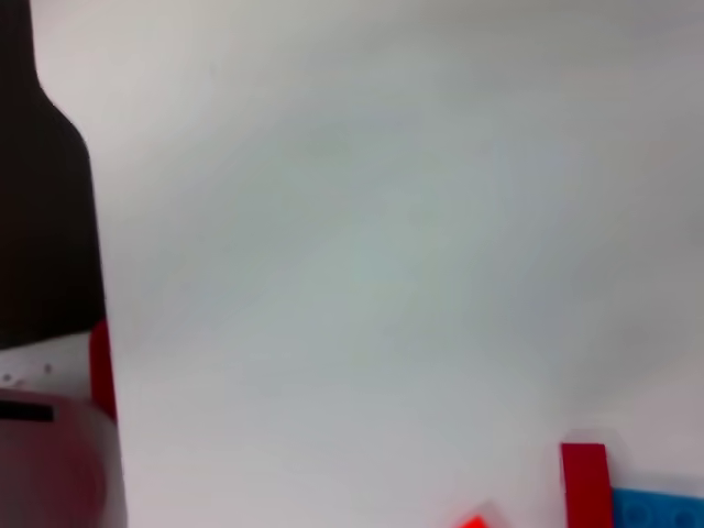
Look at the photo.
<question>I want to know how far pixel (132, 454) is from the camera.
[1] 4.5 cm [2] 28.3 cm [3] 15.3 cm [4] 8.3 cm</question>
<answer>2</answer>
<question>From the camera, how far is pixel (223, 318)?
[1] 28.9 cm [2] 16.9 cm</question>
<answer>1</answer>
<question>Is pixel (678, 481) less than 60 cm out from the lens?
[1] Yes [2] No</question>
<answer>1</answer>
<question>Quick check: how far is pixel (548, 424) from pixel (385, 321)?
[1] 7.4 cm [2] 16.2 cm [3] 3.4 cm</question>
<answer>1</answer>
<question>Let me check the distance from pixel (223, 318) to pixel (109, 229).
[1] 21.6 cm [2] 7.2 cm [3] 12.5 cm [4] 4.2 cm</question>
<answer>2</answer>
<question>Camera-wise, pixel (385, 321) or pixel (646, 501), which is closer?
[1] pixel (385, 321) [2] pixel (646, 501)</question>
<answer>2</answer>
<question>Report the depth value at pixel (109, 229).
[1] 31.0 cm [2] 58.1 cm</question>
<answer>1</answer>
